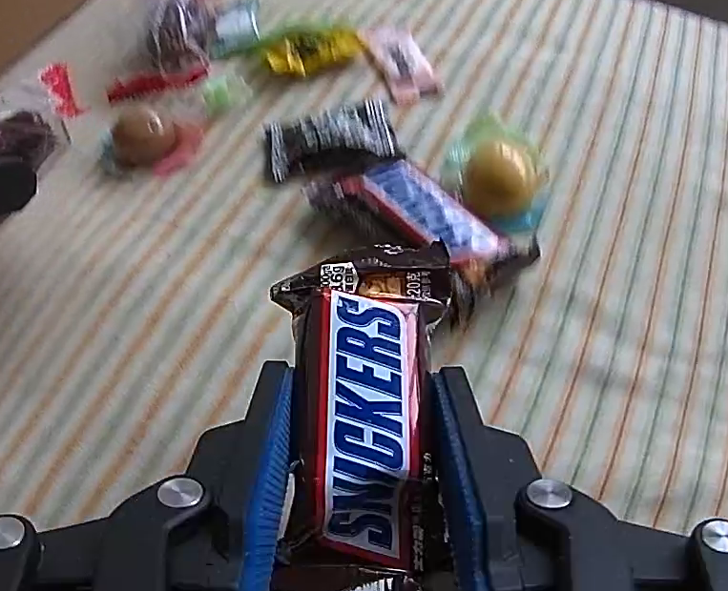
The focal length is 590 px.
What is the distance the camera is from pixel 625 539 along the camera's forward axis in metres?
0.069

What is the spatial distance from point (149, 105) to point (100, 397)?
0.141 m

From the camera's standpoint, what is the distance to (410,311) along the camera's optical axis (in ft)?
0.399

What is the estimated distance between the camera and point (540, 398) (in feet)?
0.546

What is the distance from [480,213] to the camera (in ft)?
0.655

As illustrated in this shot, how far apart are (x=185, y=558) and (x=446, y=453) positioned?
0.151ft

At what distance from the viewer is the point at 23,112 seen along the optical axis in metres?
0.165

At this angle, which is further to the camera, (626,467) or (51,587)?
(626,467)

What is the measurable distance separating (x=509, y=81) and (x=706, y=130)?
0.090 meters

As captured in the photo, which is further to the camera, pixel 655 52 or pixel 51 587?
pixel 655 52

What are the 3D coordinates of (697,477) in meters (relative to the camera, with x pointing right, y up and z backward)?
(0.097, -0.056, -0.147)

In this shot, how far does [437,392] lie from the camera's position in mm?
109

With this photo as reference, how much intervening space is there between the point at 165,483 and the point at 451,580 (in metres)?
0.053

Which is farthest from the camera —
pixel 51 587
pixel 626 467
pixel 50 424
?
pixel 50 424

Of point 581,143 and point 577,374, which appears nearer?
point 577,374

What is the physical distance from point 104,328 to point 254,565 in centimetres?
14.1

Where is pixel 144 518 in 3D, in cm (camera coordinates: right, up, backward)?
(-3.0, -3.2, -7.4)

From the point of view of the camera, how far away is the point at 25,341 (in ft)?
0.624

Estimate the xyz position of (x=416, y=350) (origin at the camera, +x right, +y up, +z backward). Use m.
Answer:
(0.010, -0.011, -0.117)

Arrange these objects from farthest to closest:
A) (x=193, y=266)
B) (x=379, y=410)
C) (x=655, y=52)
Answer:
1. (x=655, y=52)
2. (x=193, y=266)
3. (x=379, y=410)

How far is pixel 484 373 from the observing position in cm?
17.3

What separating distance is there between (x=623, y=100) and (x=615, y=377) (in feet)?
0.416

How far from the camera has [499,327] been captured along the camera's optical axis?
18.0 centimetres
